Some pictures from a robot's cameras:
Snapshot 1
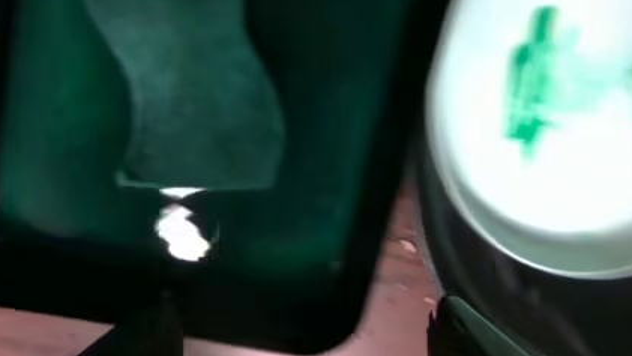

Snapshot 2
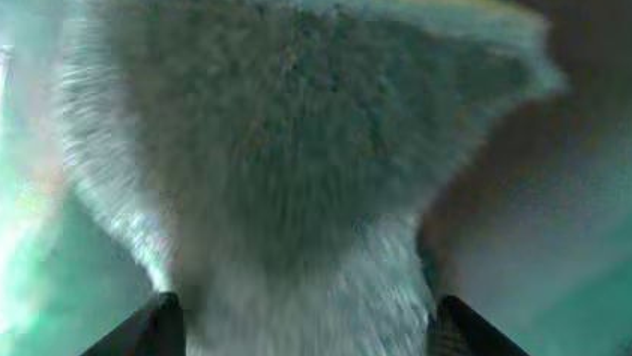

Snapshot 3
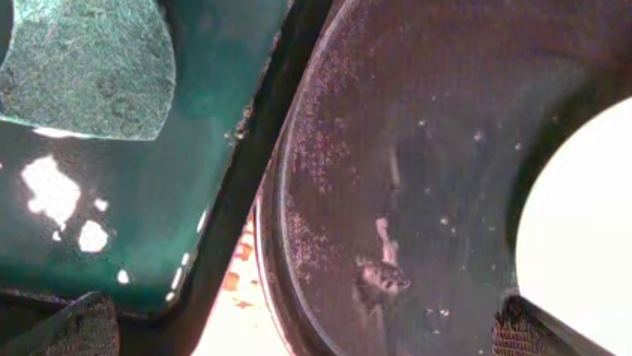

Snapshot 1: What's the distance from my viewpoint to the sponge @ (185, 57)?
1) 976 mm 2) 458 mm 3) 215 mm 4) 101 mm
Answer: 3) 215 mm
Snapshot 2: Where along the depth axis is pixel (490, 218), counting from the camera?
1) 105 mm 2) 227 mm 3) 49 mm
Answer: 1) 105 mm
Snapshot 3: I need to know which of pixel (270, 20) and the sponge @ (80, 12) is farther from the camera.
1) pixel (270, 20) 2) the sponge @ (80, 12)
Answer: 1) pixel (270, 20)
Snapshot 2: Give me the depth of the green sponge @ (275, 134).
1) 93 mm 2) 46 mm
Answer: 1) 93 mm
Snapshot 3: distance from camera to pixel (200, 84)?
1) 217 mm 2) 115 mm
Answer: 1) 217 mm
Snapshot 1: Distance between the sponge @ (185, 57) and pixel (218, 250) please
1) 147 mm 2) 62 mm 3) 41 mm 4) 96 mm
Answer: 4) 96 mm
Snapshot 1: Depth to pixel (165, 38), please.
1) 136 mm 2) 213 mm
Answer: 2) 213 mm
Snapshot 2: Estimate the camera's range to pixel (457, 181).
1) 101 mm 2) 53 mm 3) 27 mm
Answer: 1) 101 mm
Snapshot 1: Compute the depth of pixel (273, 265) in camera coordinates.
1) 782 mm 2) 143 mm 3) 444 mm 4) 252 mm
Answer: 4) 252 mm
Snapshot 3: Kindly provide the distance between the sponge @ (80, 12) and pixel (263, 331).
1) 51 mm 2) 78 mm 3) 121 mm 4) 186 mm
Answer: 4) 186 mm
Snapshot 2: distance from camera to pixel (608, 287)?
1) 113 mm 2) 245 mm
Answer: 1) 113 mm
